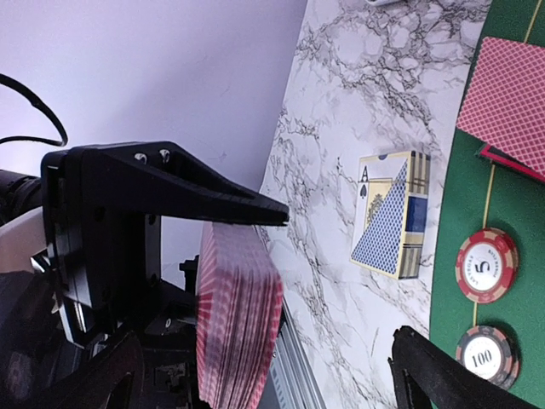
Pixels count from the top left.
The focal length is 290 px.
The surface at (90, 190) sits 96 mm from the camera.
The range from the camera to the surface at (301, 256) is 385 mm.
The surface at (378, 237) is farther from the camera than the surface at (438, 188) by 31 mm.
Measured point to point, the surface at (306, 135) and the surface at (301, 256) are 170 mm apart.
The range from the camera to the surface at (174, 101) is 520 mm.
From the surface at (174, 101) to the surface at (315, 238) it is 371 mm.
